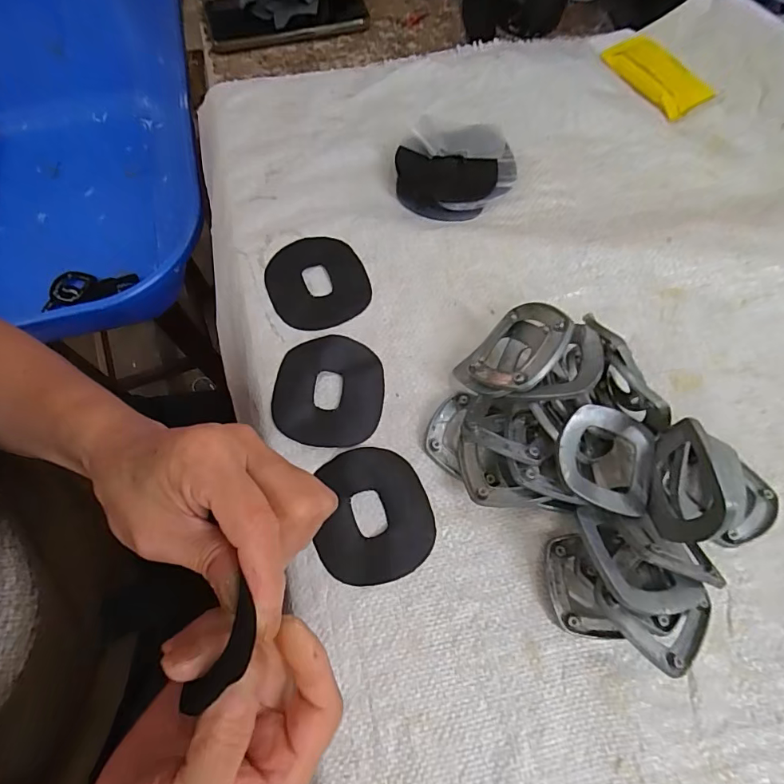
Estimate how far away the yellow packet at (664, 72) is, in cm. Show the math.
Edge pixels: (618, 42), (693, 108)
Actual span: about 9.3 cm
Apparent span = sqrt((693 - 618)^2 + (108 - 42)^2) = 100 px
Focal length: about 460 px
Distance from the camera = focal length * actual span / apparent span = 460 * 9.3 / 100 = 42.8 cm
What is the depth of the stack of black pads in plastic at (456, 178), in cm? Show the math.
Edge pixels: (394, 172), (517, 172)
Actual span: about 10.1 cm
Apparent span = 517 - 394 = 123 px
Distance from the camera = focal length * actual span / apparent span = 460 * 10.1 / 123 = 37.8 cm
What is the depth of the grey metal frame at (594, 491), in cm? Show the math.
Edge pixels: (605, 406), (605, 509)
Actual span: about 6.0 cm
Apparent span = 509 - 406 = 103 px
Distance from the camera = focal length * actual span / apparent span = 460 * 6.0 / 103 = 26.8 cm
